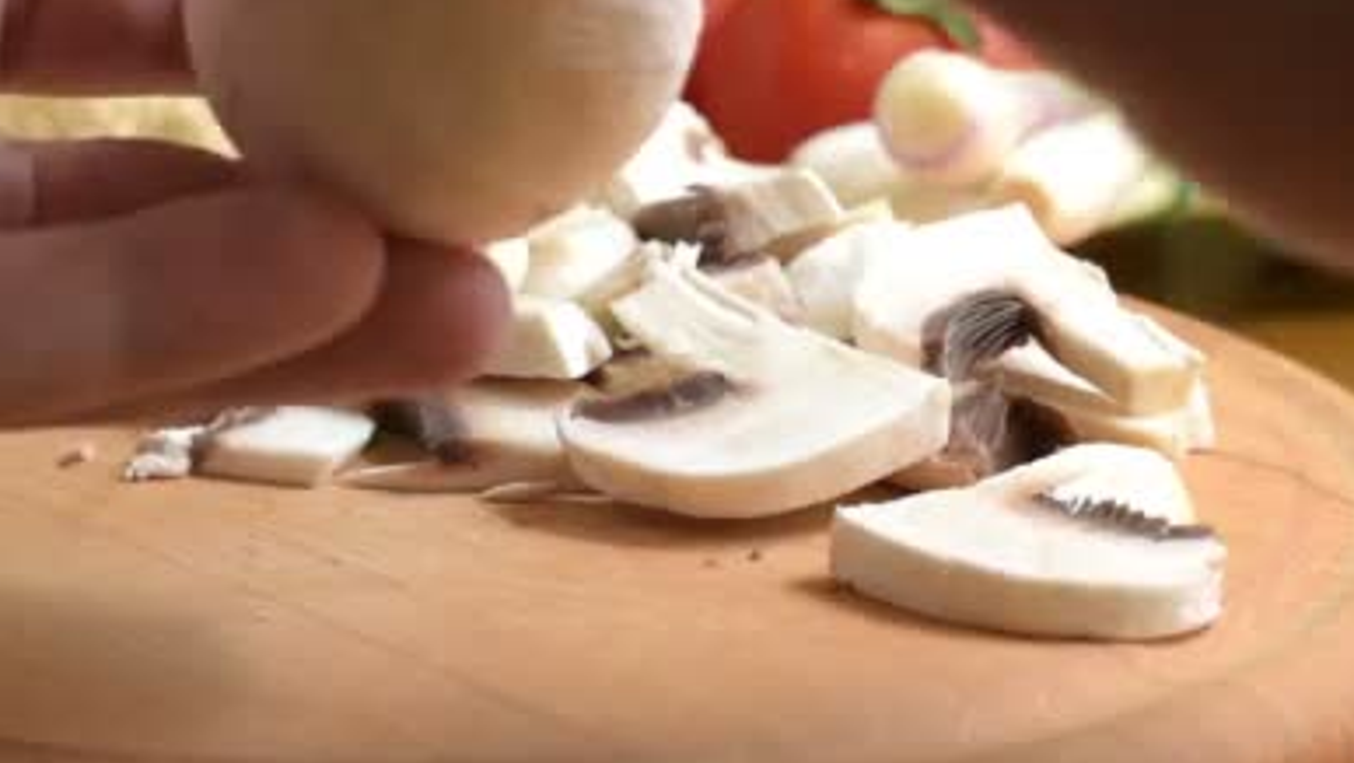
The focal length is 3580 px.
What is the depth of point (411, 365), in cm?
38.0
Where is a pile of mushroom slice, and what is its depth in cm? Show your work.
Location: (809, 400)
Edge pixels: (148, 442), (1208, 442)
Apparent span = 1208 - 148 = 1060 px
True span: about 13.5 cm
Distance = focal length * true span / apparent span = 3580 * 13.5 / 1060 = 45.6 cm
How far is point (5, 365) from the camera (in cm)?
35.9
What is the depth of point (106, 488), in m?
0.449
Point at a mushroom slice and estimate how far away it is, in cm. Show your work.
Location: (1044, 551)
Edge pixels: (834, 551), (1222, 551)
Apparent span = 1222 - 834 = 388 px
True span: about 4.4 cm
Distance = focal length * true span / apparent span = 3580 * 4.4 / 388 = 40.6 cm
